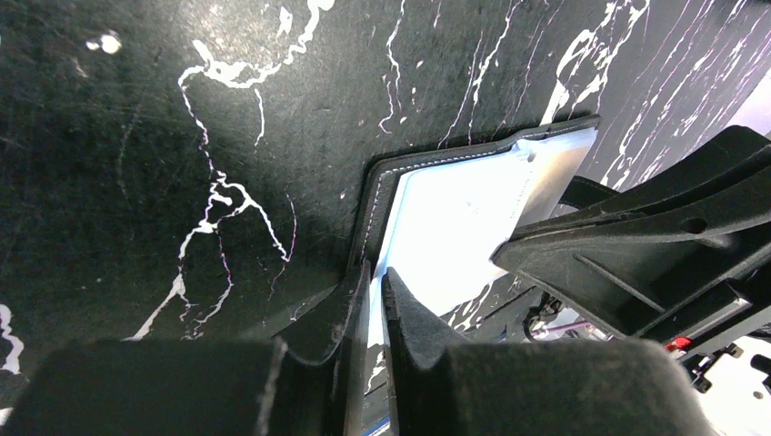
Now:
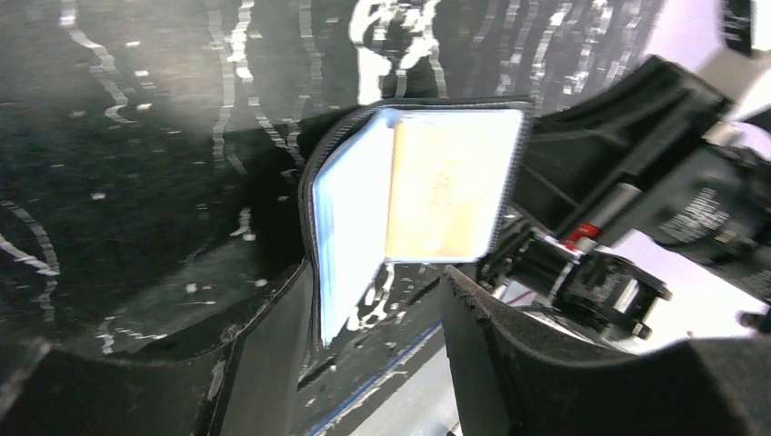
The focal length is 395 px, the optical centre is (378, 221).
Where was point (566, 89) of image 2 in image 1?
[676, 131]
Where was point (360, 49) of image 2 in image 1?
[557, 82]
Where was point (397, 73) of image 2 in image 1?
[572, 106]
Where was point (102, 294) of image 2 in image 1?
[307, 282]
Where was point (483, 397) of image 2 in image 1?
on the gripper
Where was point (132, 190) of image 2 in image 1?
[364, 193]
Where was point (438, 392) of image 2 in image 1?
hidden
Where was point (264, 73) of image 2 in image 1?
[487, 98]
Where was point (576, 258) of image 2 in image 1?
hidden
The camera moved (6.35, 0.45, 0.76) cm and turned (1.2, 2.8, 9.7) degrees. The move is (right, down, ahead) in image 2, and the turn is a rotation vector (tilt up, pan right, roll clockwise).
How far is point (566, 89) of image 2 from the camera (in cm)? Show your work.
Match in image 1: (676, 131)
Lens distortion: small
Without the rotation = (676, 131) rotated by (-1.2, -2.8, -9.7) degrees = (628, 97)
Parallax in x = 628 - 566 = 62 px
Pixels from centre = 628 - 378 = 250 px
Depth = (focal length · move right - pixels from centre · move ahead) / parallax = (395 · 6.35 - 250 · 0.76) / 62 = (2508.25 - 190) / 62 = 2318.25 / 62 = 37.4 cm
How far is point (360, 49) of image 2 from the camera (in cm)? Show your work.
Match in image 1: (557, 82)
Lens distortion: small
Without the rotation = (557, 82) rotated by (-1.2, -2.8, -9.7) degrees = (509, 68)
Parallax in x = 509 - 360 = 149 px
Pixels from centre = 509 - 378 = 131 px
Depth = (focal length · move right - pixels from centre · move ahead) / parallax = (395 · 6.35 - 131 · 0.76) / 149 = (2508.25 - 99.56) / 149 = 2408.69 / 149 = 16.2 cm
